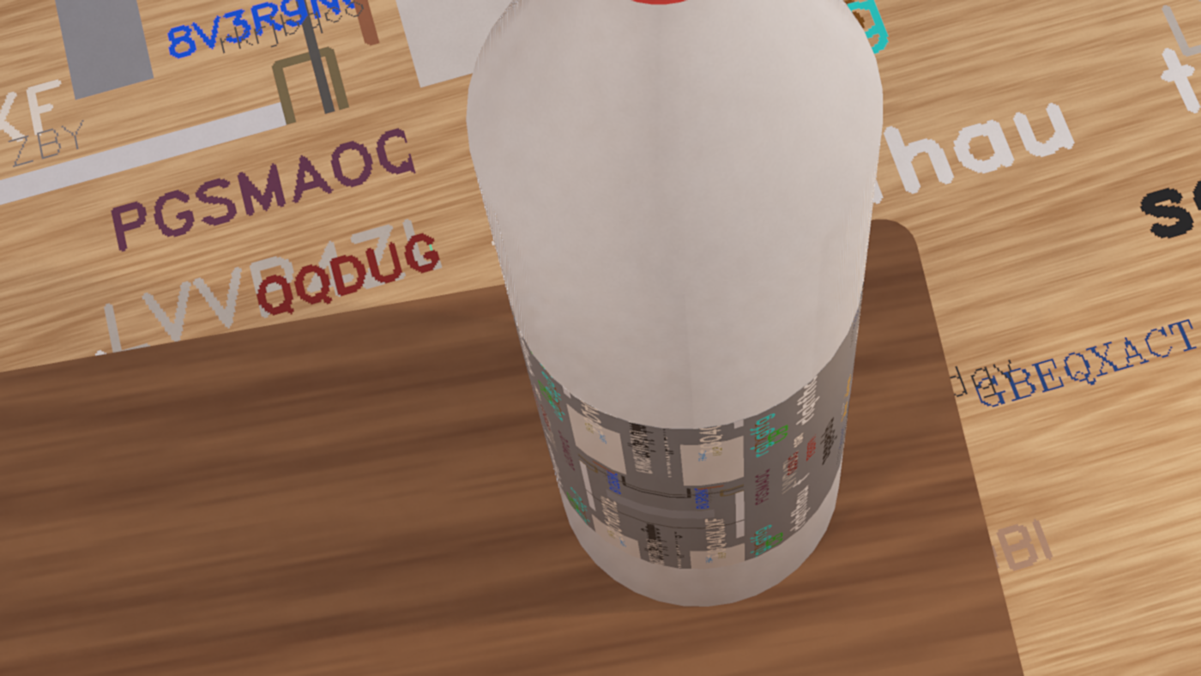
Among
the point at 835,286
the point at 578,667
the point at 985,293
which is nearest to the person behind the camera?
the point at 835,286

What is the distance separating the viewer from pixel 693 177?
0.40 metres

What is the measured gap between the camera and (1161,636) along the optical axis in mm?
616

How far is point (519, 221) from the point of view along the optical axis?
42.1 centimetres

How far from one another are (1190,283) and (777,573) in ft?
0.55

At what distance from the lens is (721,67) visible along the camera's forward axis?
1.260ft

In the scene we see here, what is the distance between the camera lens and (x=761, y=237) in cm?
41.0

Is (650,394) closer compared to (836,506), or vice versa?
(650,394)

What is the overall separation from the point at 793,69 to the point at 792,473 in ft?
0.56

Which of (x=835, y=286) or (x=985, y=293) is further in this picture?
(x=985, y=293)

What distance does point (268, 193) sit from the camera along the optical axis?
69.6 centimetres

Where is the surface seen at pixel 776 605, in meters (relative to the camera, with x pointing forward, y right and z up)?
(0.627, 0.054, -0.082)

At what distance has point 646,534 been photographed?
56.9cm

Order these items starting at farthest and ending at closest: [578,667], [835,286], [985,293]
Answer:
[985,293], [578,667], [835,286]

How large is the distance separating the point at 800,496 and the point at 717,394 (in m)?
0.11

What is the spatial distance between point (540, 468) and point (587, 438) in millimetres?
135

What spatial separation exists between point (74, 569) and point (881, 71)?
12.33 inches

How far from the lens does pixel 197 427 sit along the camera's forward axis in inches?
26.11

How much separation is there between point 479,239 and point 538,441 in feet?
0.25

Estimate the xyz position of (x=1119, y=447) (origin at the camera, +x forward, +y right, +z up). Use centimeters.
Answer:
(64.0, 16.2, -3.4)

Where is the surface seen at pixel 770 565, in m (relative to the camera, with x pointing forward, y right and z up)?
(0.608, 0.051, -0.068)

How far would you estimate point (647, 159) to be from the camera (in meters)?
0.40

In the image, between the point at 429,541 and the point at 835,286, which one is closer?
the point at 835,286
